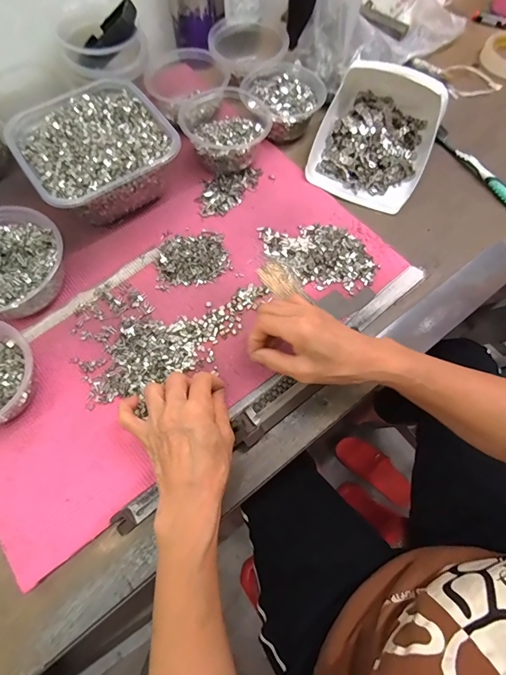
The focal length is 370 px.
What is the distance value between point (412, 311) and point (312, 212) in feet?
0.593

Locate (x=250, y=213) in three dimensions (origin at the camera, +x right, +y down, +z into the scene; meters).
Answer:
(-0.004, -0.166, 0.495)

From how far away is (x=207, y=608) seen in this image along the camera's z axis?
0.908 ft

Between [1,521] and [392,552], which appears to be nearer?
[1,521]

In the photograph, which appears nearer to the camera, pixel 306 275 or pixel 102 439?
pixel 102 439

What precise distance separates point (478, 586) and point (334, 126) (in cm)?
56.1

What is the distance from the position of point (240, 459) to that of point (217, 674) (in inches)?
6.45

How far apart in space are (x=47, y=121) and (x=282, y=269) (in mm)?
346

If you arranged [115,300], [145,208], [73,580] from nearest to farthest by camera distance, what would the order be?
[73,580] → [115,300] → [145,208]

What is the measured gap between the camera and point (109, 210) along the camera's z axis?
1.487 feet

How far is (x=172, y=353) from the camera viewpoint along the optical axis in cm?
40.9

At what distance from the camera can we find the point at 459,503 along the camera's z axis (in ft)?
1.698

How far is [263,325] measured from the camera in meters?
0.354

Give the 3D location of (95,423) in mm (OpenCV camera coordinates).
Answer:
(-164, 90, 385)

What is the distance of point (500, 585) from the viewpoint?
0.283 meters

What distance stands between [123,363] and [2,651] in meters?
0.265

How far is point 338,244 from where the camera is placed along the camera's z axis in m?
0.457

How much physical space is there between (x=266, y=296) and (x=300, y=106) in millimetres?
292

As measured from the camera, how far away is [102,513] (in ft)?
1.155

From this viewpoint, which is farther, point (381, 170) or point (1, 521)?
point (381, 170)

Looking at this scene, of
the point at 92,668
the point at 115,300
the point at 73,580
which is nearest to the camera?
the point at 73,580

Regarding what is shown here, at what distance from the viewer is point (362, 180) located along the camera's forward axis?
1.677ft

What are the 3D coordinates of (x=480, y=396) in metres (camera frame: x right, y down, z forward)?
(0.206, 0.054, 0.337)
